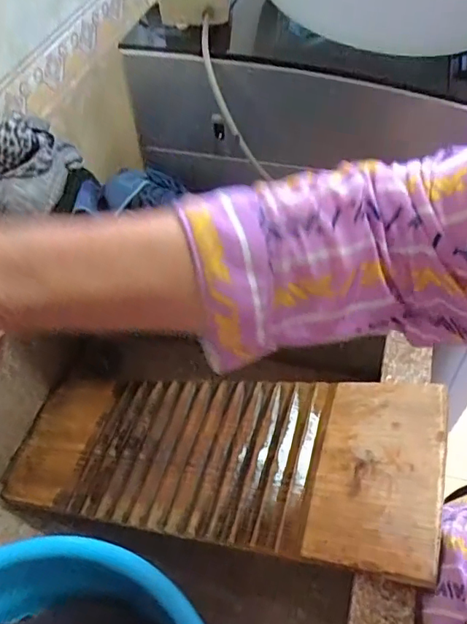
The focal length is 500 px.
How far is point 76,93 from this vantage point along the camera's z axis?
27.80 inches

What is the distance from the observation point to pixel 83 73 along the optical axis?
2.297ft

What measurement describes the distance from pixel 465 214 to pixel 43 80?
598mm

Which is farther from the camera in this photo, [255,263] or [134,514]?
[134,514]

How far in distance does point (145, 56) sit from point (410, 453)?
482mm

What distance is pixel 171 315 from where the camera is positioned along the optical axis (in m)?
0.234

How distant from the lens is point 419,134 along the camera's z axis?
0.537 metres

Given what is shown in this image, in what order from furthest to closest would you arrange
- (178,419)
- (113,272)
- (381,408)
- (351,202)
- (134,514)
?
(178,419)
(134,514)
(381,408)
(351,202)
(113,272)

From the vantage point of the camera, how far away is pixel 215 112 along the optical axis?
56.2 centimetres

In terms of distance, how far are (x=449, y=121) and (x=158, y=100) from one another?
0.322m

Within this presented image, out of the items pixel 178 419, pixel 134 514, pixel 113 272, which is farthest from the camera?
pixel 178 419

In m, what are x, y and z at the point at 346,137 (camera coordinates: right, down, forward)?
(0.130, -0.200, 0.564)

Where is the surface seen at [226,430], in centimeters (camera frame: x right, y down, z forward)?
(-0.7, 12.8, 53.7)

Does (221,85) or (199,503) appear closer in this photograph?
(199,503)

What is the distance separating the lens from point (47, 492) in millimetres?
579

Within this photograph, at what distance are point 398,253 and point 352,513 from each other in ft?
0.882

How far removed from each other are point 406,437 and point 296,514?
0.120m

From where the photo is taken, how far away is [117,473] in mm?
564

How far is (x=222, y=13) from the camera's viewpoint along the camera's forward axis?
0.546 m

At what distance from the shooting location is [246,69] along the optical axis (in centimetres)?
52.3

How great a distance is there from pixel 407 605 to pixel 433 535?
0.059 m

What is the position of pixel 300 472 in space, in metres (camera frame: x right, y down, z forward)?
(0.063, 0.150, 0.462)

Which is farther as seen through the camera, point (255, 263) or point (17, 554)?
point (17, 554)
